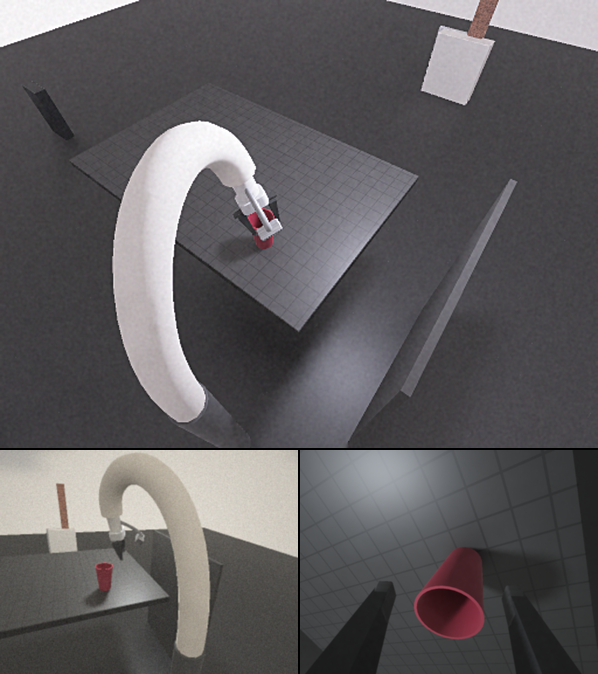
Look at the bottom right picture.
How far are pixel column 435, row 523 and the cup at pixel column 452, row 605 from each other (cm)? Leave out the unit. 11.9
How far from pixel column 445, row 580 is pixel column 399, row 571 (cm)? Leave out the unit. 16.8
Distance from camera: which is greater, pixel column 445, row 580 or the cup at pixel column 452, row 605? cup at pixel column 452, row 605
Say the depth of pixel column 546, row 601. Report lengths in cm. Leave out the unit. 28.4
How far back from the lens is pixel column 584, row 639 (cm)? Leave out the unit. 30.3
So how far away from us is pixel column 399, row 571 in this picture (cm)? Leave out the unit. 32.6
What depth would a depth sensor at the camera report for pixel column 435, row 523 (cm)? Leave out the unit. 26.3
Q: distance between pixel column 521, row 579 and pixel column 584, row 639 (cm)? Leave out the unit. 16.0
